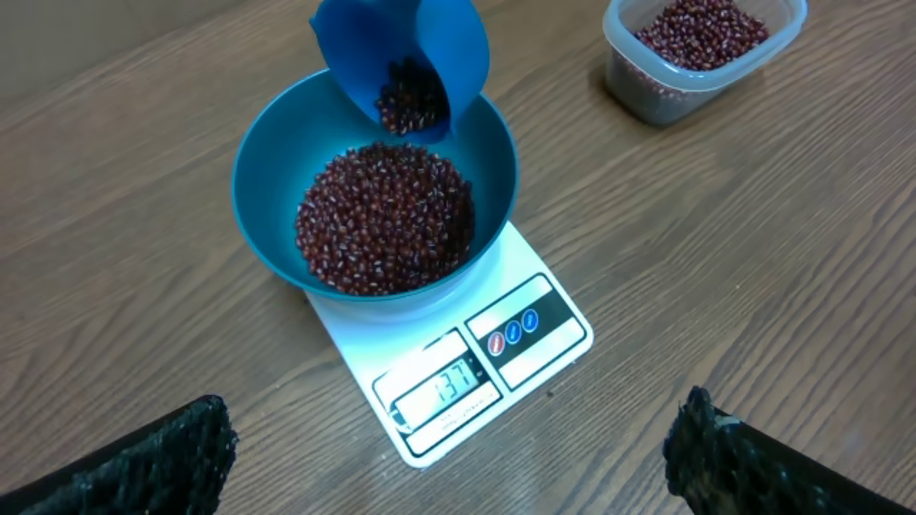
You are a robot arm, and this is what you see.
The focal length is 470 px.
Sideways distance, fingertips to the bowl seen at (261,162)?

Left 12.4cm

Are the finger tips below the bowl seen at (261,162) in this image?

Yes

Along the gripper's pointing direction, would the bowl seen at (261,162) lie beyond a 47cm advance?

No

